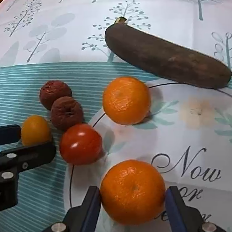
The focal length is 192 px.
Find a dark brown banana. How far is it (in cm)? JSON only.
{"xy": [168, 60], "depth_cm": 14.8}
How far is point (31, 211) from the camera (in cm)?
15.8
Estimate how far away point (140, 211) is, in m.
0.114
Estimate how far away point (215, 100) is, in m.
0.160
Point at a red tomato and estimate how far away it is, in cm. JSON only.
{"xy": [80, 144], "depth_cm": 14.2}
